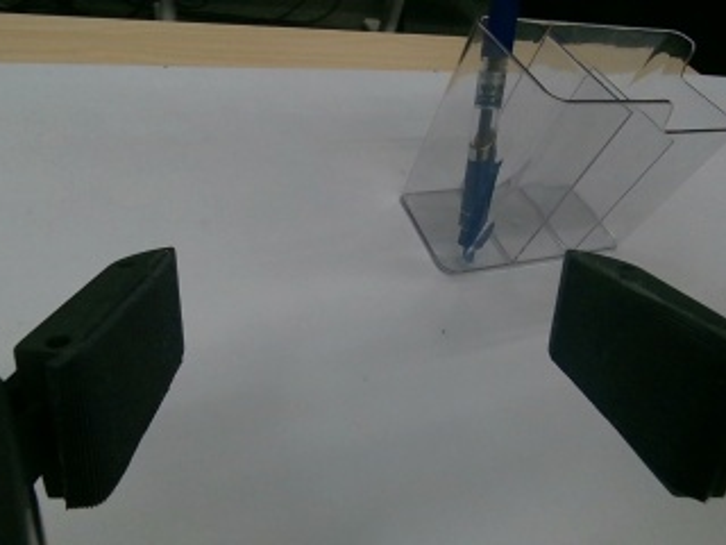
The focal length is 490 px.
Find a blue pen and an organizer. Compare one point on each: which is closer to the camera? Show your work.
Blue pen: at (484, 164), depth ≈ 21.6 cm
Organizer: at (606, 130), depth ≈ 19.4 cm
Depths: 19.4 < 21.6
Closer: organizer
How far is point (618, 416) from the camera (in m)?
0.088
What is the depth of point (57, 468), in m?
0.069
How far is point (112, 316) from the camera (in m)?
0.074
